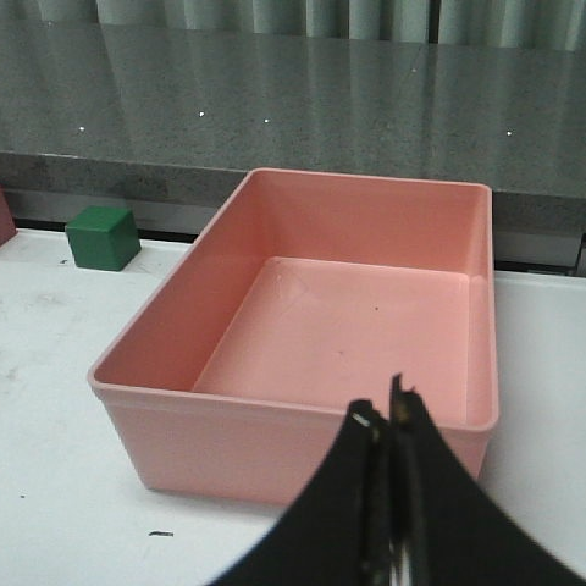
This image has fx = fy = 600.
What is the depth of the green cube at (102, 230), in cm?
62.9
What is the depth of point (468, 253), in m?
0.611
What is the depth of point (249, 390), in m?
0.479
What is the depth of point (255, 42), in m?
1.083
